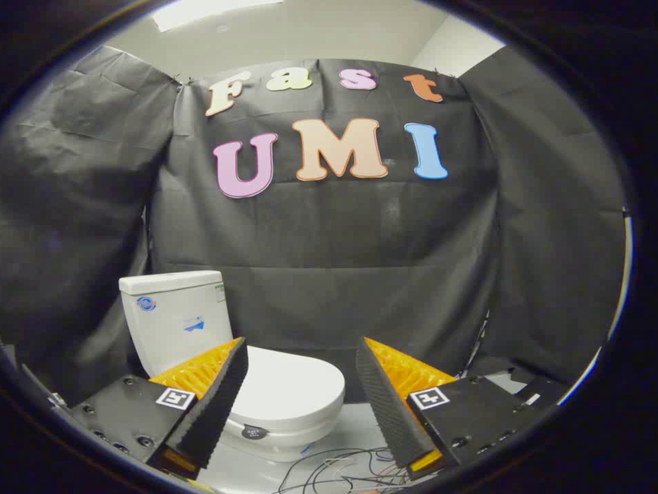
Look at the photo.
- nearest pick (the spot at (187, 353), the spot at (245, 200)): spot at (187, 353)
- range to the spot at (473, 212) (cm): 80
- the spot at (388, 173) distance from viewpoint (cm): 79
- the spot at (210, 232) distance to camera (cm): 84
- the spot at (286, 153) distance to camera (cm): 81
